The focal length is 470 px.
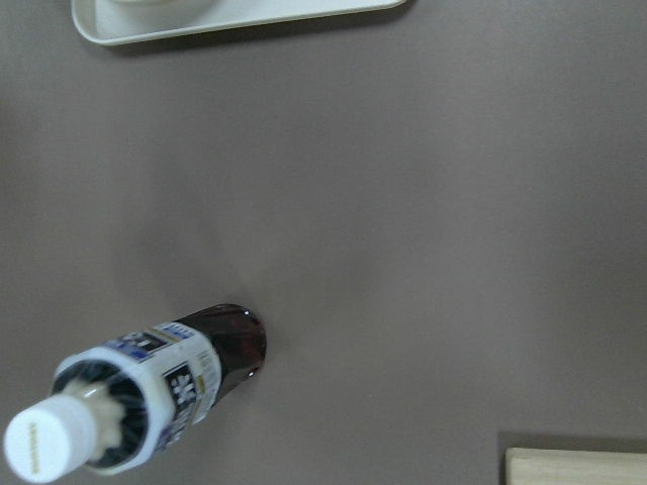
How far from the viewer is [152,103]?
1.322 ft

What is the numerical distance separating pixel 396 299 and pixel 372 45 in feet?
0.657

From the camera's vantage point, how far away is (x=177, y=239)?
39.6 centimetres

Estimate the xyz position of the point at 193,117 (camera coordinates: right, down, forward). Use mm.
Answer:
(-111, -104, 396)

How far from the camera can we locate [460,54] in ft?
1.170

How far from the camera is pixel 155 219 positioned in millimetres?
400

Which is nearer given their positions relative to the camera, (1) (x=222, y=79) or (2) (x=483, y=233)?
(2) (x=483, y=233)

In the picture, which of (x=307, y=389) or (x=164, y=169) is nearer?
(x=307, y=389)

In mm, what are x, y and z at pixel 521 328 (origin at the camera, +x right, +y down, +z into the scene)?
(145, 65, 344)

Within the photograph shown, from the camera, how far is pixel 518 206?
34.6cm

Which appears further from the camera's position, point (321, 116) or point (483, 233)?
point (321, 116)

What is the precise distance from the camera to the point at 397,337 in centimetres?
36.1

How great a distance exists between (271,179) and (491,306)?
19.8 centimetres

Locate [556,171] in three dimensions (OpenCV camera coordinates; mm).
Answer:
(169, -51, 342)

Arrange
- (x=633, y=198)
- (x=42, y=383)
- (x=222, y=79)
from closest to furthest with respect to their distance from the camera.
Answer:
(x=633, y=198)
(x=222, y=79)
(x=42, y=383)

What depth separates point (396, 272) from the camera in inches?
14.25

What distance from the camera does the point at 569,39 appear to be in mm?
342

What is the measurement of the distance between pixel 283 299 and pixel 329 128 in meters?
0.142

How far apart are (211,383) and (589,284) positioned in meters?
0.271

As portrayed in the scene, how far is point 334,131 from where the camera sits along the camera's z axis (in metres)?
0.373

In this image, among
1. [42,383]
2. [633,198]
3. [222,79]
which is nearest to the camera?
[633,198]

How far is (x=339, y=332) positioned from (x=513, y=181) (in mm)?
175

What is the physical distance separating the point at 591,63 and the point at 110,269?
16.37 inches
